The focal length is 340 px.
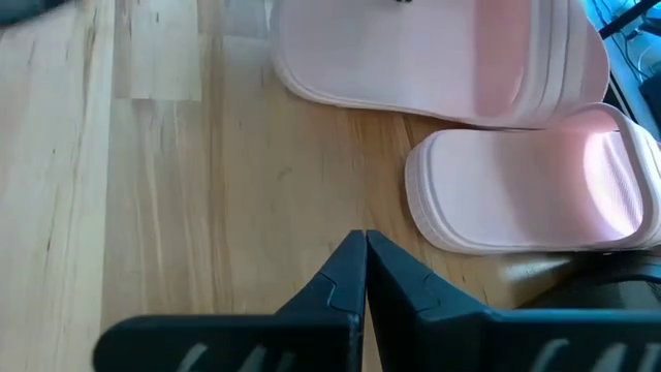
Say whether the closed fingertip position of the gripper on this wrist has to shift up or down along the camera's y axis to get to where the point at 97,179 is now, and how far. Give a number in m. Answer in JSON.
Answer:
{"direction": "up", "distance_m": 0.023}

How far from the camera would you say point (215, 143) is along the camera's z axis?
0.182 meters

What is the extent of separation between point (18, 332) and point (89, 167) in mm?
71

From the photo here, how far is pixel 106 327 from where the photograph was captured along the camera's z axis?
13.7 cm

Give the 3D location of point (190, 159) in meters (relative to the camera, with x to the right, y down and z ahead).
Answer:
(-0.076, -0.015, 0.174)

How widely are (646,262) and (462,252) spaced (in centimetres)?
12.2

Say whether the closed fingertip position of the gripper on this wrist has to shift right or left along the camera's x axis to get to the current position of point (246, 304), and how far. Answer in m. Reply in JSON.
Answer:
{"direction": "left", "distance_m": 0.054}

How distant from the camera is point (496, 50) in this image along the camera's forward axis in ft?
0.805

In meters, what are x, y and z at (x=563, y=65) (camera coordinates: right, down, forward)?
(0.154, -0.084, 0.226)

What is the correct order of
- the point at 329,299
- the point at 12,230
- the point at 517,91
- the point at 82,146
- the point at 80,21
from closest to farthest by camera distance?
the point at 329,299 → the point at 12,230 → the point at 82,146 → the point at 80,21 → the point at 517,91

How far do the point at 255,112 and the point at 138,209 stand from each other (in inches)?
3.23

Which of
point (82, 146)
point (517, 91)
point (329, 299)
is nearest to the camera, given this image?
point (329, 299)

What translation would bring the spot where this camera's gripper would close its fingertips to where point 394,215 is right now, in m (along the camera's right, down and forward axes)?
(0.024, -0.002, 0.096)

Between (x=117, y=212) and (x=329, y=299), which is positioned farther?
(x=117, y=212)

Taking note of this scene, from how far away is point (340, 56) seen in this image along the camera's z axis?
227mm

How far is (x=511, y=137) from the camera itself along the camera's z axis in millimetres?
230

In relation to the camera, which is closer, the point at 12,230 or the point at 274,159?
the point at 12,230

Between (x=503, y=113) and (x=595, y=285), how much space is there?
0.404ft

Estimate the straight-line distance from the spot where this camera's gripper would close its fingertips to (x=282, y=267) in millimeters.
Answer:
75

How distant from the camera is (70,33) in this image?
17.5 centimetres

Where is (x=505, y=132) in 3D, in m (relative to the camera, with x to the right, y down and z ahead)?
(0.117, -0.039, 0.231)

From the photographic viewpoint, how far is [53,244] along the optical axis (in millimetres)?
140

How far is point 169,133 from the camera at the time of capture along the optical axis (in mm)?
175

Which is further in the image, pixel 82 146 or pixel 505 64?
pixel 505 64

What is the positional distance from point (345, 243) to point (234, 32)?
179 millimetres

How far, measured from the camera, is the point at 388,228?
0.201m

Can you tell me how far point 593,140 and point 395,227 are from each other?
0.549ft
